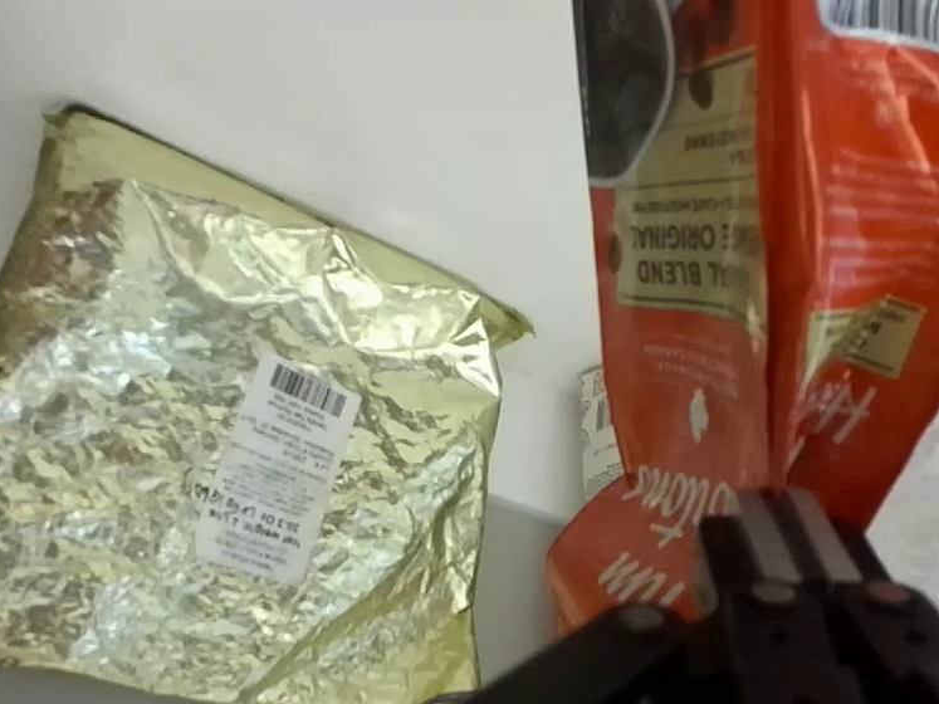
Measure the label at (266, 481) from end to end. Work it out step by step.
Physical size ≈ 10.8 cm
Opposite edges: (237, 571), (304, 371)
Apparent size = √((304 − 237)² + (571 − 371)²) = 211 px
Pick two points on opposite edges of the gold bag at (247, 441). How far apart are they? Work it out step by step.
Physical size ≈ 24.8 cm
Opposite edges: (161, 693), (323, 220)
Apparent size = √((323 − 161)² + (693 − 220)²) = 500 px
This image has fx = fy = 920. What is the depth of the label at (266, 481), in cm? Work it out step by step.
Depth = focal length × physical size / apparent size = 920 × 10.8 / 211 = 47.1 cm
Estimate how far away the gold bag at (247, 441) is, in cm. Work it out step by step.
Depth = focal length × physical size / apparent size = 920 × 24.8 / 500 = 45.6 cm
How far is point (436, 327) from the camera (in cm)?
53.0
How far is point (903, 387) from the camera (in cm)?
16.1
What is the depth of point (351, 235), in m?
0.498
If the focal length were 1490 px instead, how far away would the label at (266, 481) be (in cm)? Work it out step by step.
Depth = focal length × physical size / apparent size = 1490 × 10.8 / 211 = 76.3 cm
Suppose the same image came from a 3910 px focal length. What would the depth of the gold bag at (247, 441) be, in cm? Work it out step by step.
Depth = focal length × physical size / apparent size = 3910 × 24.8 / 500 = 193.9 cm
